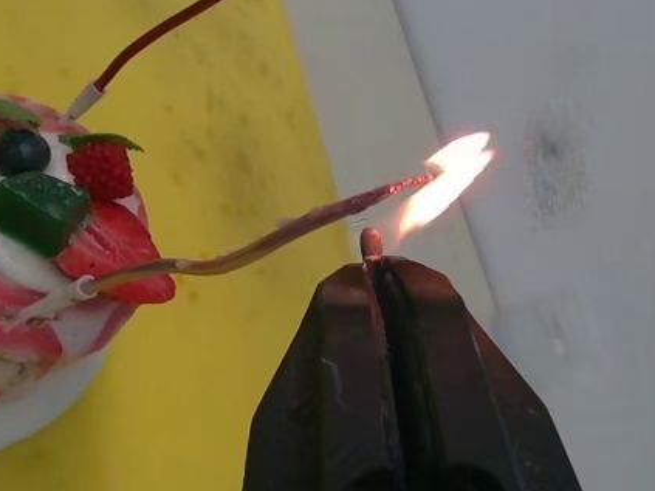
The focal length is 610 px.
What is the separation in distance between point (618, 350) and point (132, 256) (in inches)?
20.72

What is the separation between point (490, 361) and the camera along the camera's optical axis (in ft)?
0.240

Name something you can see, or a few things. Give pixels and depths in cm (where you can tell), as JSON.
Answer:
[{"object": "thin brittle match", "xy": [370, 245], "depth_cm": 10.9}, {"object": "lit candles", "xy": [296, 230]}]

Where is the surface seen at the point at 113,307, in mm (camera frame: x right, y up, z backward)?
(-63, -18, -179)

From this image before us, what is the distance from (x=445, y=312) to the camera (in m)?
0.078

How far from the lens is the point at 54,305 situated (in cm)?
15.8

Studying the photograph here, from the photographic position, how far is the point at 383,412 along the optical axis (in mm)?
65

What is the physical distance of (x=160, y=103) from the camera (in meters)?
0.328

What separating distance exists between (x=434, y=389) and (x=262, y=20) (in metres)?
0.419

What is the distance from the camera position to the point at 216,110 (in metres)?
0.364

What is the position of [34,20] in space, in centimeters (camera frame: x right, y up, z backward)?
(-13.9, 10.6, -27.9)

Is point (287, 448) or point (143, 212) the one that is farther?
point (143, 212)

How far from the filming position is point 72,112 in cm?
18.5

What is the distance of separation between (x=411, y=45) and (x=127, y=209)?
61.1 centimetres

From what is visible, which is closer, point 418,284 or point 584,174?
point 418,284

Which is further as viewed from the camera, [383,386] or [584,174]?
[584,174]

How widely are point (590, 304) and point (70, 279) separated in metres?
0.538

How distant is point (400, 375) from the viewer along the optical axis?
0.242 feet
